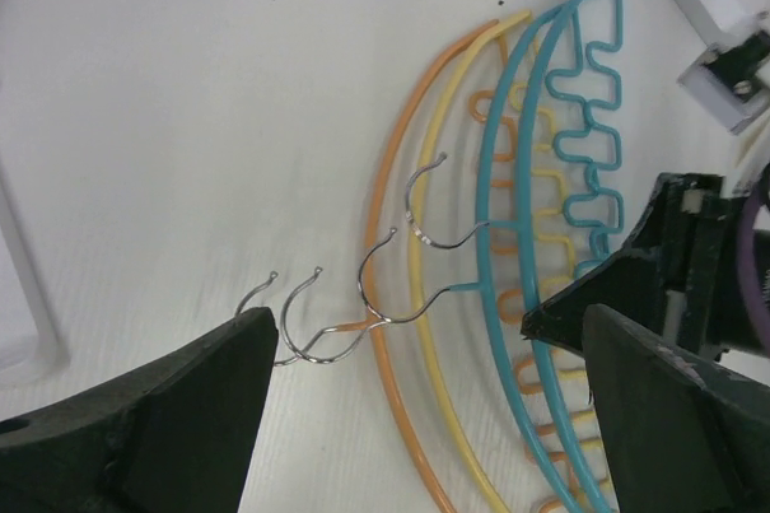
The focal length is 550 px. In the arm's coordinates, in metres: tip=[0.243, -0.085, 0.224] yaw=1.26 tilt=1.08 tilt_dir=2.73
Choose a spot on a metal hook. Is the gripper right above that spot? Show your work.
Metal hook: pixel (428, 241)
Going straight down, the gripper lands at: (374, 339)
Offset right in the picture ~ 0.037 m
Offset up in the picture ~ 0.065 m
Picture right, in the arm's axes = (cos(yaw), sin(yaw)) = (cos(1.26), sin(1.26)) = (0.306, 0.952)
Picture up, in the arm's axes = (-sin(yaw), cos(yaw)) = (-0.952, 0.306)
Move = offset right * picture right + offset up * picture up = 0.037 * (0.306, 0.952) + 0.065 * (-0.952, 0.306) = (-0.051, 0.055) m
New position = tip + move = (0.243, -0.085) + (-0.051, 0.055) = (0.192, -0.030) m
Distance to move = sqrt((-0.051)**2 + 0.055**2) = 0.075 m
Lined up (within 0.02 m)? 0.075 >= 0.02, so no
